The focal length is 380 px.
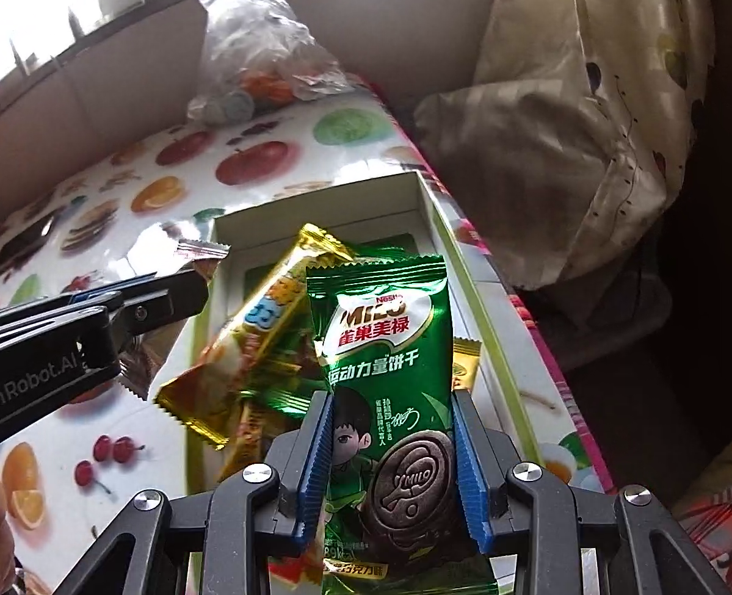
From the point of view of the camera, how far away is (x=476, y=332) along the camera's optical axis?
18.4 centimetres

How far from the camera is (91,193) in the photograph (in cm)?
41.5

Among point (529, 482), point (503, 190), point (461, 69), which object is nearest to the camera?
point (529, 482)

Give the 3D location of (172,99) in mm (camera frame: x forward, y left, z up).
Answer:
(491, 319, 322)

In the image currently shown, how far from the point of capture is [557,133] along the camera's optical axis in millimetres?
440

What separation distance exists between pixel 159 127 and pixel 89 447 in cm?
52.9

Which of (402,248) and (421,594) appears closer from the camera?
(421,594)

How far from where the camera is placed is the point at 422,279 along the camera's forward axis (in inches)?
5.37

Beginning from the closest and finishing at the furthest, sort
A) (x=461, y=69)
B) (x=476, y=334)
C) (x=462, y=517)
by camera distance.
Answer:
(x=462, y=517)
(x=476, y=334)
(x=461, y=69)

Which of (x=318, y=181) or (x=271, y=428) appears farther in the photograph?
(x=318, y=181)

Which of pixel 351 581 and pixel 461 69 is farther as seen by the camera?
pixel 461 69

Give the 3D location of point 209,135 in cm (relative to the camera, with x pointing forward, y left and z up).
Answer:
(43.7, 21.0, 21.5)

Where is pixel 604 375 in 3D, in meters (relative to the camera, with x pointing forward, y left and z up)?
(0.683, -0.515, -0.168)

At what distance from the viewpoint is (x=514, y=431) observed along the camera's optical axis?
14.6cm

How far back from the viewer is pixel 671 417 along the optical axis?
58.4cm

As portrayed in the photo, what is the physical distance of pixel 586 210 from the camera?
0.439 m

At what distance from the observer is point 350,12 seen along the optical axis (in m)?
0.465

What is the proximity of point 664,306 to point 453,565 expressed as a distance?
69.6cm

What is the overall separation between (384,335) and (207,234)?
9.13 inches

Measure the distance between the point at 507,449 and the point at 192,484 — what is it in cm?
13.4

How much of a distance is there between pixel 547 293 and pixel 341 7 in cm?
54.8

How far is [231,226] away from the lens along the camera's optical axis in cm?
25.1

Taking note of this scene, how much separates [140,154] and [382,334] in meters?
0.533
